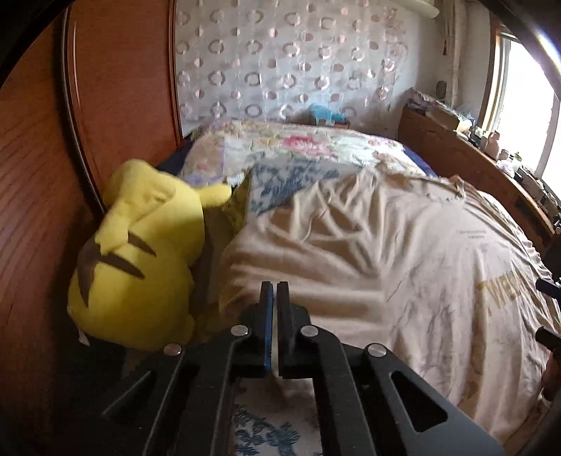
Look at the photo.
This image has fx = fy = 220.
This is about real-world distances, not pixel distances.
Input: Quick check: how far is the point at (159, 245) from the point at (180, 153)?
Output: 0.70 metres
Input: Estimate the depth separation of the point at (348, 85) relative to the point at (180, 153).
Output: 0.71 metres
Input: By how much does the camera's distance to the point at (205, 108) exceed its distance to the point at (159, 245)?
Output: 1.32 metres
